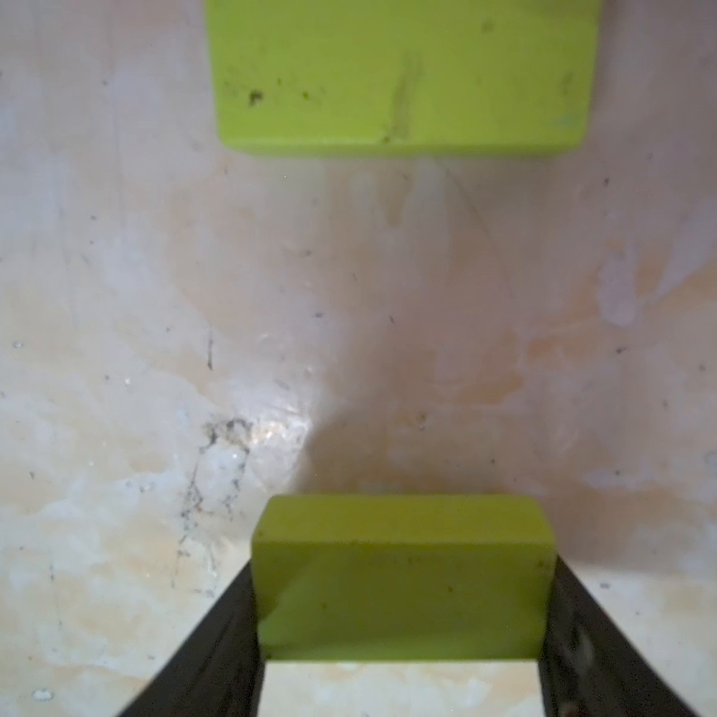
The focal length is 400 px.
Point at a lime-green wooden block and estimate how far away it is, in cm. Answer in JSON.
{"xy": [384, 576], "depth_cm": 8.0}
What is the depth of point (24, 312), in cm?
9.7
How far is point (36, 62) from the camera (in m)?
0.08
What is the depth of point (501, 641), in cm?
8.4
